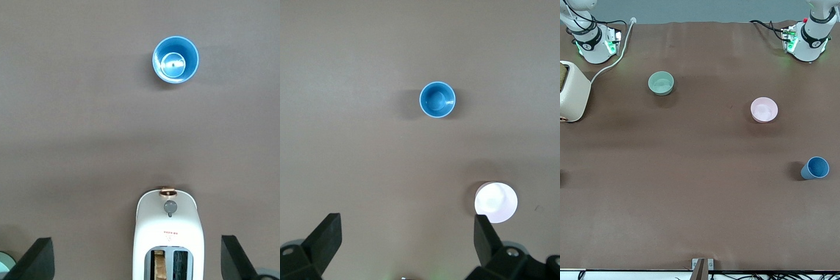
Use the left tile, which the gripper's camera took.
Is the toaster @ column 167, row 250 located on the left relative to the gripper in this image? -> Nope
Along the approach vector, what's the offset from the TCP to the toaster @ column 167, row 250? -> Around 30.9 centimeters
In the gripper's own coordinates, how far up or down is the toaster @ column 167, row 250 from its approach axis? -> 17.3 centimeters down
